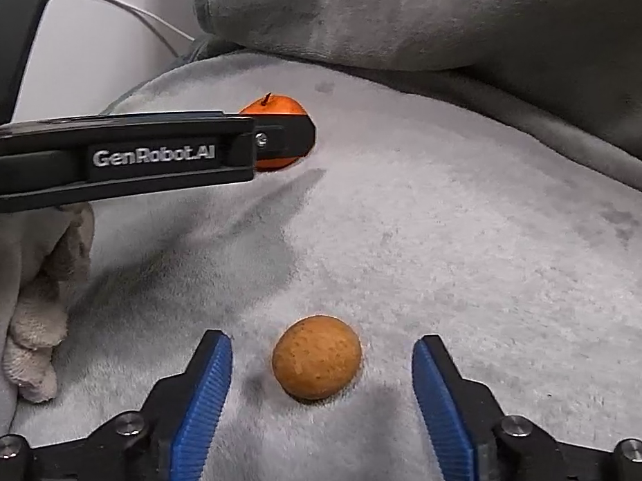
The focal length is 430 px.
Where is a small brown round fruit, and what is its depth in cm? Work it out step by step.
Position in the image: (316, 358)
Edge pixels: (282, 387), (350, 328)
Span in pixels = sqrt((350 - 282)^2 + (387 - 328)^2) = 90 px
Real span: about 2.9 cm
Depth = focal length * real span / span in pixels = 430 * 2.9 / 90 = 13.9 cm
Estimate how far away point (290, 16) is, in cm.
26.8
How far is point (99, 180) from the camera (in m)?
0.10
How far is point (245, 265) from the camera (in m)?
0.18
